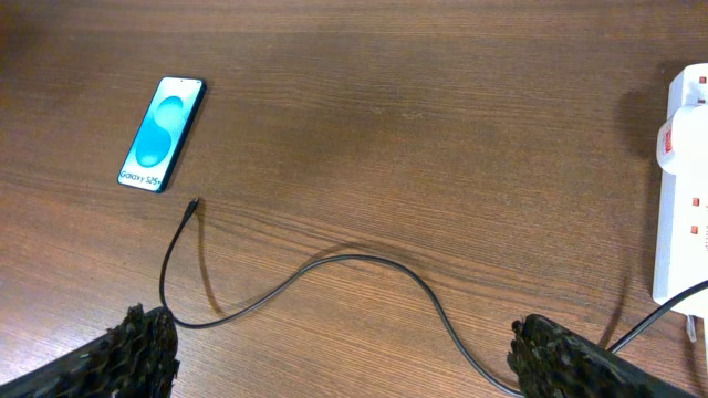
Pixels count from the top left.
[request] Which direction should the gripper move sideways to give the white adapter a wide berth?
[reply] left
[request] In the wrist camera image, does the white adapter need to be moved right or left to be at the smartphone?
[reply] left
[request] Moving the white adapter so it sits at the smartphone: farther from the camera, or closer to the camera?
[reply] farther
